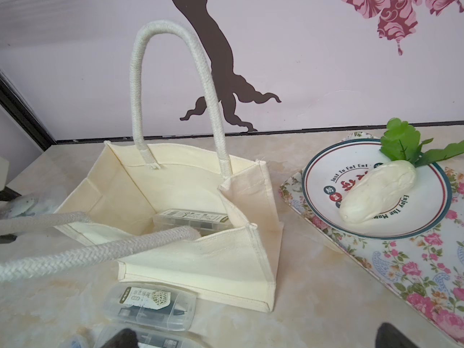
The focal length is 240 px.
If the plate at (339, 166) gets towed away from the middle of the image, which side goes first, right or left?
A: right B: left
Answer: A
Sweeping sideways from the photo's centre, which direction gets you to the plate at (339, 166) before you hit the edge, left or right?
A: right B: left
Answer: A
